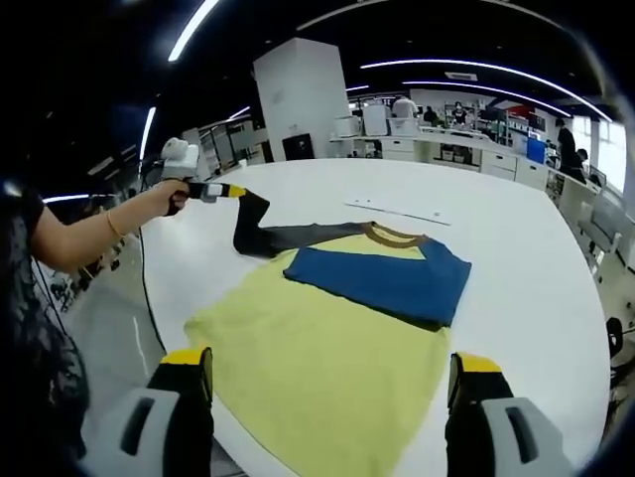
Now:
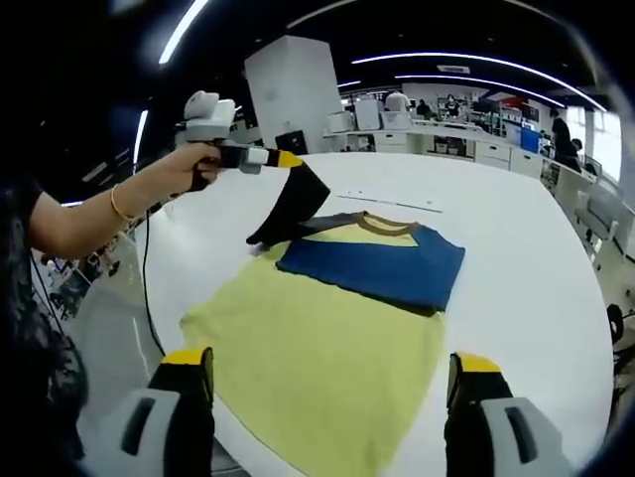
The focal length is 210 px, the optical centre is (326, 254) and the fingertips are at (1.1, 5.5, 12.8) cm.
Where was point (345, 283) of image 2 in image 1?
[352, 295]
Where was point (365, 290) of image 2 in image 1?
[372, 303]
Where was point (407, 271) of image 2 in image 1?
[414, 284]
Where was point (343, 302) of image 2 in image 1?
[350, 314]
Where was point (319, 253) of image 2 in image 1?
[327, 263]
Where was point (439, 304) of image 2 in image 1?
[444, 320]
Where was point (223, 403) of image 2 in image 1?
[223, 405]
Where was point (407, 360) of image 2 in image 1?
[412, 373]
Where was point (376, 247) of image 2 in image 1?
[384, 259]
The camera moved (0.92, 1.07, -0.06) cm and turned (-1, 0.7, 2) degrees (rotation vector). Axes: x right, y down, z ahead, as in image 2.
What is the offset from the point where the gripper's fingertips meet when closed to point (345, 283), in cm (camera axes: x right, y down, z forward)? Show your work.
Same point in image 1: (352, 295)
Lens distortion: small
Without the rotation = (352, 295) rotated by (1, -0.7, -2) degrees = (351, 290)
Shift in y = 290 - 283 = 7 px, too small to triangulate
Depth: about 30.4 cm
Right of the camera = (x - centre x) * depth / focal length = (345 - 326) * 30.4 / 210 = 2.8 cm
Down from the camera = (y - centre y) * depth / focal length = (283 - 254) * 30.4 / 210 = 4.2 cm
Offset = (right, down, depth) - fingertips = (2.8, 4.2, 30.4) - (1.1, 5.5, 12.8) = (1.7, -1.3, 17.6) cm
Between the fingers? no
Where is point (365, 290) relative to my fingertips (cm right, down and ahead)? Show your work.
Same point in image 1: (372, 303)
Lens distortion: small
Without the rotation = (372, 303) rotated by (1, -0.7, -2) degrees = (371, 297)
Shift in y = 297 - 290 = 7 px, too small to triangulate
Depth: about 28.5 cm
Right of the camera: about 5.4 cm
Down from the camera: about 5.0 cm
Offset = (right, down, depth) - fingertips = (5.4, 5.0, 28.5) - (1.1, 5.5, 12.8) = (4.3, -0.5, 15.7) cm
Between the fingers? no
